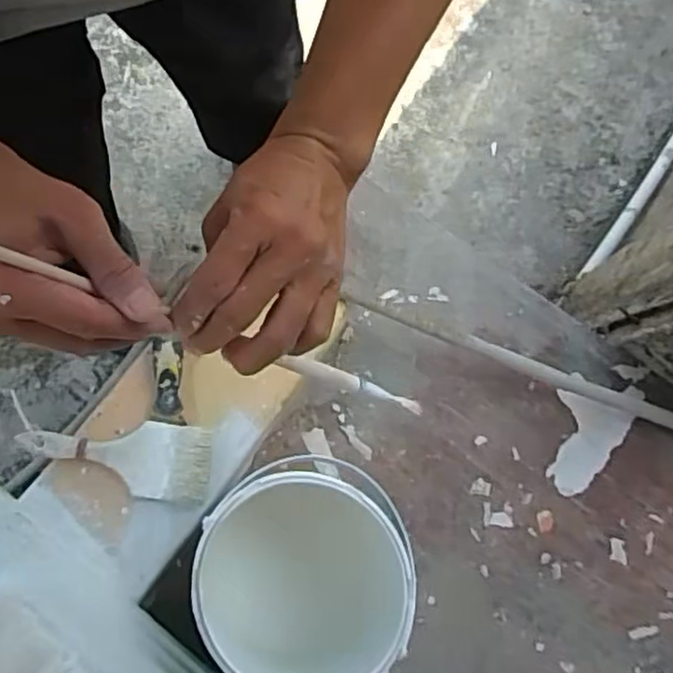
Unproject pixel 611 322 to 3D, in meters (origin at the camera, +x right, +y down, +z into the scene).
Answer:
(0.330, -0.024, 0.916)

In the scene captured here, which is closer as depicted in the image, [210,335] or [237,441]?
[210,335]

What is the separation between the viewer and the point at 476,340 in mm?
826

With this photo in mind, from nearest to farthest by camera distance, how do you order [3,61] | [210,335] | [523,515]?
[210,335]
[3,61]
[523,515]

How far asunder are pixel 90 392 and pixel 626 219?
0.973 m

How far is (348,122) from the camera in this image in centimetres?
36.5

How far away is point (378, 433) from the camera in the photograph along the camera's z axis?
81.3cm

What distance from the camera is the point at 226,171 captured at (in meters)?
1.254

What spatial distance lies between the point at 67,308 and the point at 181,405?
15.71 inches

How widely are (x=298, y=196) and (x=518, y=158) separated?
1.113 m

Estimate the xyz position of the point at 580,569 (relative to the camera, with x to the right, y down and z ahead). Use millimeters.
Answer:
(255, 252, 823)

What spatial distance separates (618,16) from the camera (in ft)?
4.777

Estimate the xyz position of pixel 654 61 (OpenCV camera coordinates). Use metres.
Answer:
(0.612, -0.552, 1.429)

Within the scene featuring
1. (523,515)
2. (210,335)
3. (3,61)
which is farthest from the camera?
(523,515)

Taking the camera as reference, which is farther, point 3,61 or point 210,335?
point 3,61

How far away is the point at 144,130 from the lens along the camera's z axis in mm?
1260

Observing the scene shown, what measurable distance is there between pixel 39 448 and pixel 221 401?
0.191 meters

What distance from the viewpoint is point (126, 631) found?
2.093 feet

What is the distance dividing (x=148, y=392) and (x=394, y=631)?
317 mm

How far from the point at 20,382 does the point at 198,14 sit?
800 mm

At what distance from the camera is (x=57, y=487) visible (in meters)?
0.667

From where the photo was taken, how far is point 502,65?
139.4 cm
